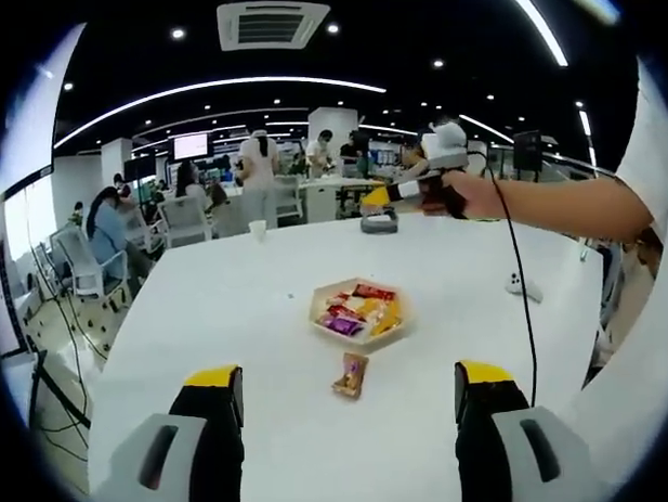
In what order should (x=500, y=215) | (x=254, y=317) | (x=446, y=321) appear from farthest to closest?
(x=254, y=317) > (x=446, y=321) > (x=500, y=215)

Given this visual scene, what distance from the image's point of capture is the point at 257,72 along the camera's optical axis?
8.990 ft

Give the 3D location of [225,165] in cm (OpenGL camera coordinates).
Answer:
(-280.3, 221.7, -517.2)

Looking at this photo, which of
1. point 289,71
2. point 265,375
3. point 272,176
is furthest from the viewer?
point 289,71

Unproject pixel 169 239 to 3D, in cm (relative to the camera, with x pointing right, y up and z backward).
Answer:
(-155.7, 12.8, -176.3)

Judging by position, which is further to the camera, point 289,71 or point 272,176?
point 289,71

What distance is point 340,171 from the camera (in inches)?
163.64

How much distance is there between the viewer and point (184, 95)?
3084 millimetres

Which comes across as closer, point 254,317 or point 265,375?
point 265,375

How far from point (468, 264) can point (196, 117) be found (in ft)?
19.670

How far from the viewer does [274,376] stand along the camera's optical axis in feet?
1.046

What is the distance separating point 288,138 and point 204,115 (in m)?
2.447

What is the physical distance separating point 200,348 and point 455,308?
55.1cm

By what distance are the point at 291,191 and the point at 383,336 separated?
2.675m

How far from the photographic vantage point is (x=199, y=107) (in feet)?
12.598

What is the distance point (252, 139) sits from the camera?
1.894m

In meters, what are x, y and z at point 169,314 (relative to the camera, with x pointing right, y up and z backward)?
(-0.410, -0.152, -0.446)

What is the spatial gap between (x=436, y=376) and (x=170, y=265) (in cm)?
90.4

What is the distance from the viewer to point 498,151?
427.4 centimetres

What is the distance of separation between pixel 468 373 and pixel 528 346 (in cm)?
42.9

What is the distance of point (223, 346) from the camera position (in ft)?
1.226

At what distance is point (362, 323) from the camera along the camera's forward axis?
1.334 feet

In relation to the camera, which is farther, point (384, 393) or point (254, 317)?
point (254, 317)
